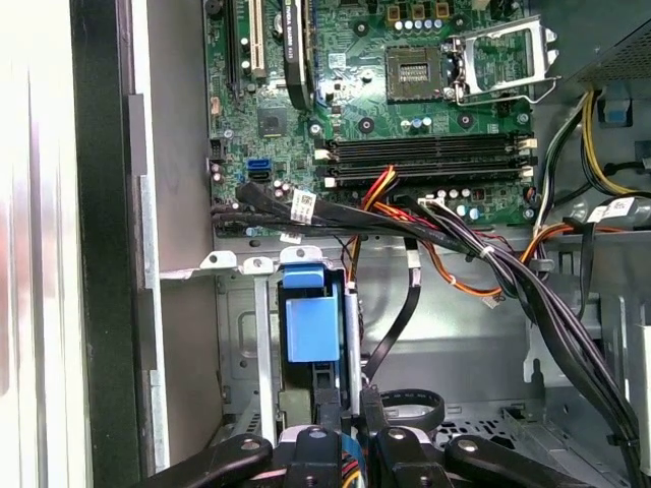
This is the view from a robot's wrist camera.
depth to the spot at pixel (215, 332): 31 centimetres
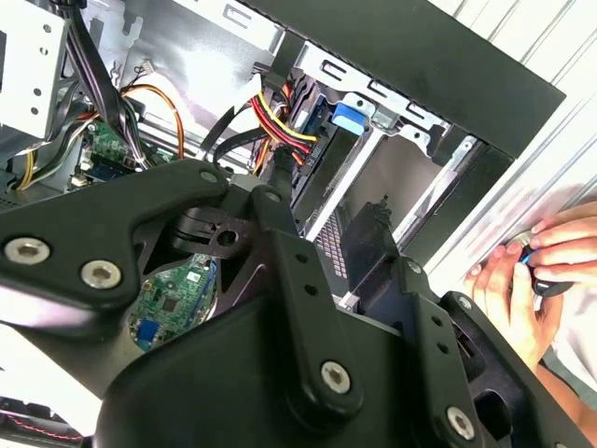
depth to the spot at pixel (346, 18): 15 centimetres
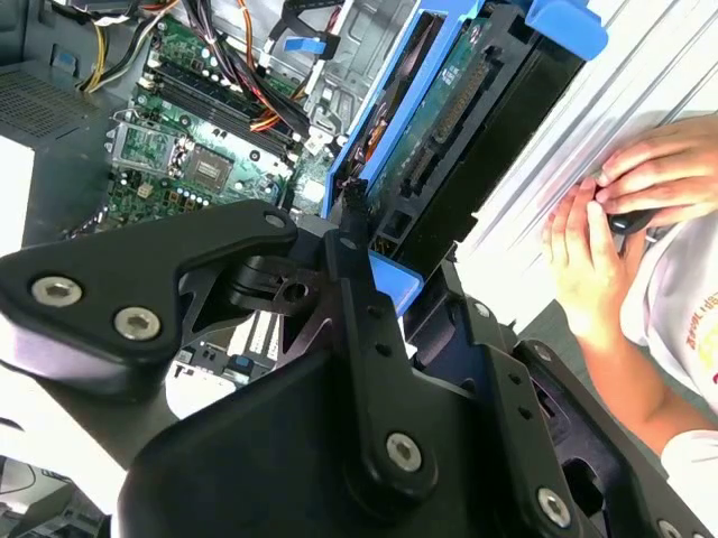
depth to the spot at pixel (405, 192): 12 centimetres
